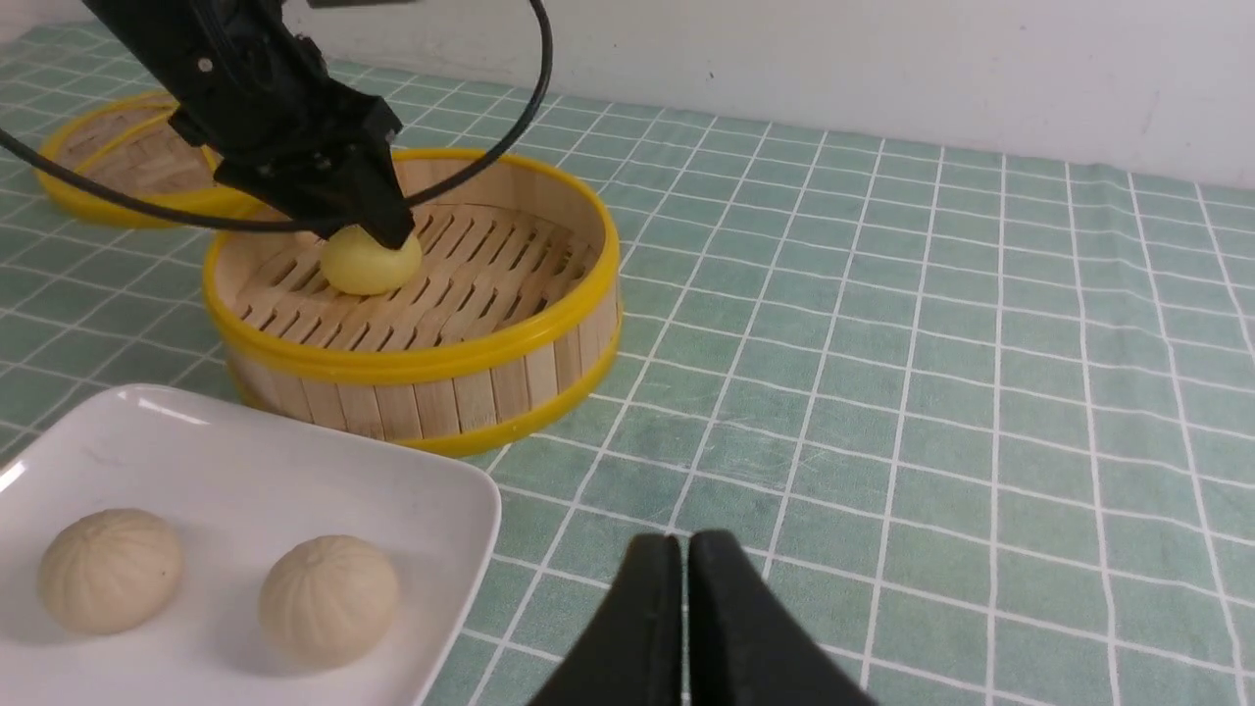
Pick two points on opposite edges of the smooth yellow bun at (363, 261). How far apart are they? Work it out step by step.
Real size ≈ 5.5 cm
Edge pixels: (321, 257), (418, 267)
Size in the image = √((418 - 321)² + (267 - 257)²) = 98 px
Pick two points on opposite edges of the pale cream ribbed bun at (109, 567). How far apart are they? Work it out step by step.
Real size ≈ 5.0 cm
Edge pixels: (93, 514), (128, 629)
Size in the image = √((128 - 93)² + (629 - 514)²) = 120 px
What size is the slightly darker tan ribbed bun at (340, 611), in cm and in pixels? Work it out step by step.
Real size ≈ 5.2 cm
Edge pixels: (287, 553), (374, 649)
Size in the image = √((374 - 287)² + (649 - 553)²) = 130 px
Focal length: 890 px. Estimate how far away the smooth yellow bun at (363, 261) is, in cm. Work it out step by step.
Depth = focal length × real size / size in the image = 890 × 5.5 / 98 = 49.9 cm
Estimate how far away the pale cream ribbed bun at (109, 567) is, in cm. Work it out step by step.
Depth = focal length × real size / size in the image = 890 × 5.0 / 120 = 37.1 cm
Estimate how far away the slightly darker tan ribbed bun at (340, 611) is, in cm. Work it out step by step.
Depth = focal length × real size / size in the image = 890 × 5.2 / 130 = 35.6 cm
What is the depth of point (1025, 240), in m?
0.637
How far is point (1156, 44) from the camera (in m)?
0.659
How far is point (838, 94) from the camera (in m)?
0.767
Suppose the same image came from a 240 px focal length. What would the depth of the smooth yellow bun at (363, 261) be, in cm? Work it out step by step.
Depth = focal length × real size / size in the image = 240 × 5.5 / 98 = 13.5 cm
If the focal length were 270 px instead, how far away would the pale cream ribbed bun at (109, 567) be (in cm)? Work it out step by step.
Depth = focal length × real size / size in the image = 270 × 5.0 / 120 = 11.2 cm
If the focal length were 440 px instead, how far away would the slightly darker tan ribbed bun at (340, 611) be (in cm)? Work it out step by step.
Depth = focal length × real size / size in the image = 440 × 5.2 / 130 = 17.6 cm
